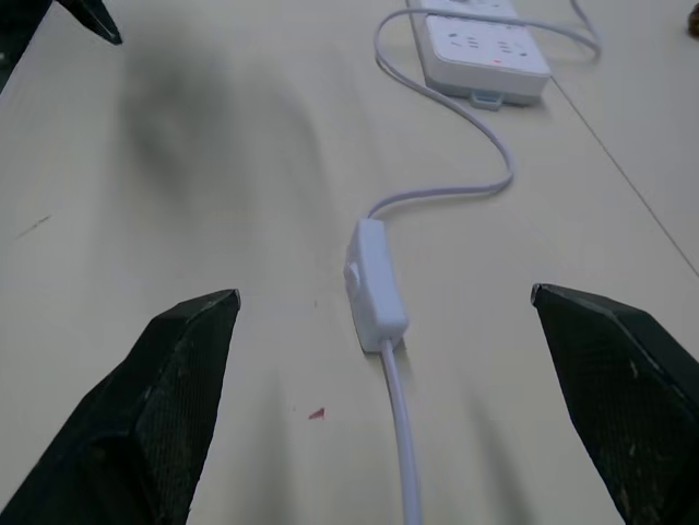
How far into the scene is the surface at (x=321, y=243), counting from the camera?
Roughly 22.1 centimetres from the viewpoint.
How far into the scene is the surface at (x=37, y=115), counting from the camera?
Roughly 24.5 centimetres from the viewpoint.
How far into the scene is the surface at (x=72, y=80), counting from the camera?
Roughly 26.7 centimetres from the viewpoint.
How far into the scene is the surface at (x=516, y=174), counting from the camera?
Roughly 27.8 centimetres from the viewpoint.
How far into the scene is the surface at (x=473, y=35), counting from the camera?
Roughly 32.5 centimetres from the viewpoint.
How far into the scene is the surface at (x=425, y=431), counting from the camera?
Roughly 17.3 centimetres from the viewpoint.
